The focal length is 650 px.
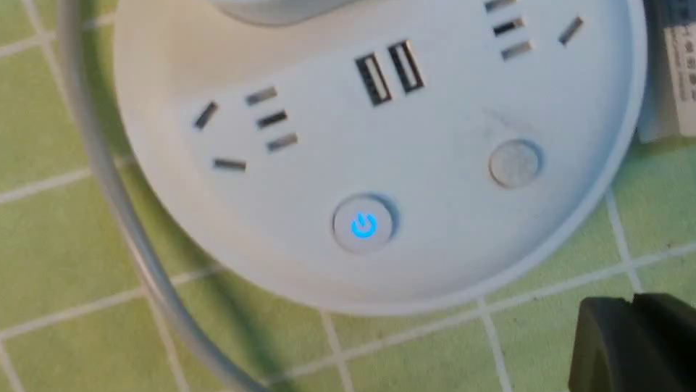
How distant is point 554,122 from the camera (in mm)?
167

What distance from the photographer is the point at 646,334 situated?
0.10m

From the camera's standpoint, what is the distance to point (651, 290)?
20.3cm

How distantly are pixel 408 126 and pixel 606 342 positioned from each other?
0.08m

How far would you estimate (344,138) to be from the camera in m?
0.17

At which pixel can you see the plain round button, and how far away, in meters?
[515, 164], 0.168 meters

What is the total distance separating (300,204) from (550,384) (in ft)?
0.34

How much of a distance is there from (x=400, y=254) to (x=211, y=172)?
54 mm

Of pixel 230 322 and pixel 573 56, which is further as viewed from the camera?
pixel 230 322

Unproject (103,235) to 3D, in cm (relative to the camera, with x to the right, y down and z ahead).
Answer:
(-7.3, 1.2, 20.2)

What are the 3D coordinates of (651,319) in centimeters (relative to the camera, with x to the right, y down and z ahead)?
(4.9, 2.0, 10.5)

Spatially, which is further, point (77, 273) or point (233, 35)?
point (77, 273)

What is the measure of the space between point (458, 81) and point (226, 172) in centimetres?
6.3

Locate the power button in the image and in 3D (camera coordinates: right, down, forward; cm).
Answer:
(363, 224), at (0.4, 0.8, 17.0)

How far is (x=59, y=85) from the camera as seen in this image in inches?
7.54

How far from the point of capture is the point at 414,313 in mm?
185

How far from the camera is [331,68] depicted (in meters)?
0.16

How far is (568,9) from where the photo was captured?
0.16 metres
